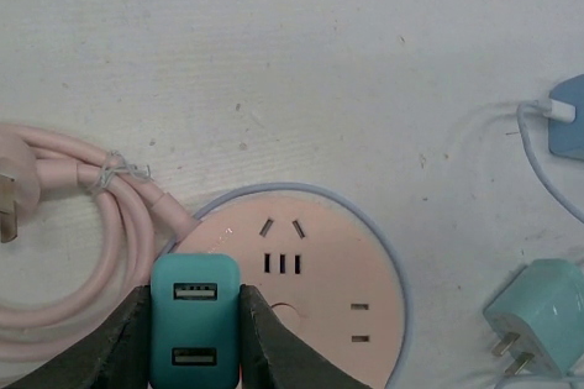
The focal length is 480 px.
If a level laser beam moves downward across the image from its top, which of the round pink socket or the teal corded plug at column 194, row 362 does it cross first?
the round pink socket

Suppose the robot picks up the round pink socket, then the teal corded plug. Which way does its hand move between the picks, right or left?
left

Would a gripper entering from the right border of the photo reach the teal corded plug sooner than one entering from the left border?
no

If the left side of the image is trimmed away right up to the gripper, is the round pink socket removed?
no

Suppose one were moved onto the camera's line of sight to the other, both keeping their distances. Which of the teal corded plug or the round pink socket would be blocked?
the round pink socket

